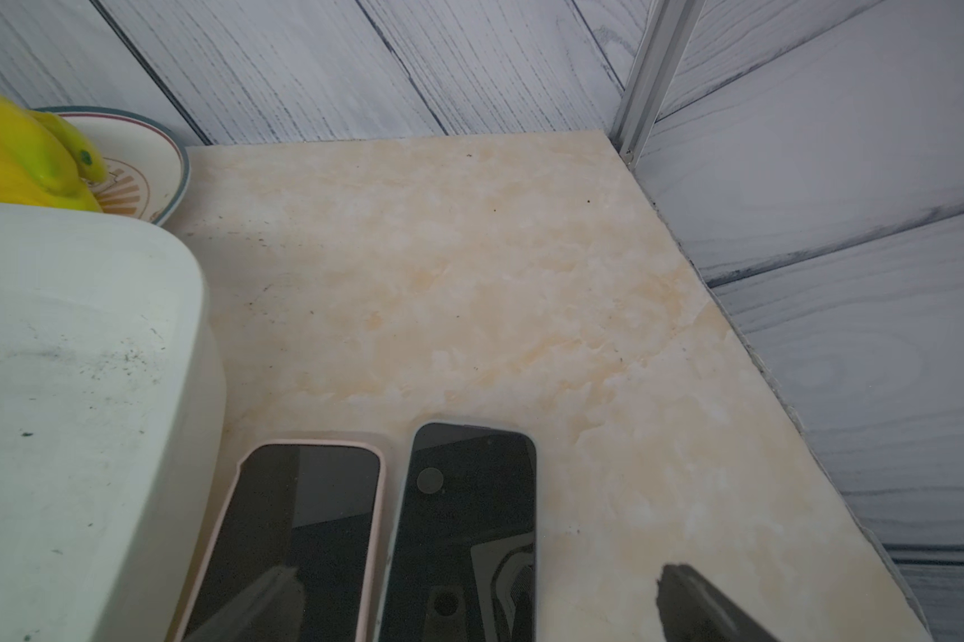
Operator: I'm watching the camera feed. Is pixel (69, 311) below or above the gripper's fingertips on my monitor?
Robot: above
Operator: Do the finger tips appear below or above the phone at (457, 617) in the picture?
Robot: above
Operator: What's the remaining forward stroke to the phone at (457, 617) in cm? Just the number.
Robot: 3.9
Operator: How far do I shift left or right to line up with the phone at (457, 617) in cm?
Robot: 1.2 left
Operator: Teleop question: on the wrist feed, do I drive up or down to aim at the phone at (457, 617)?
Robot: down
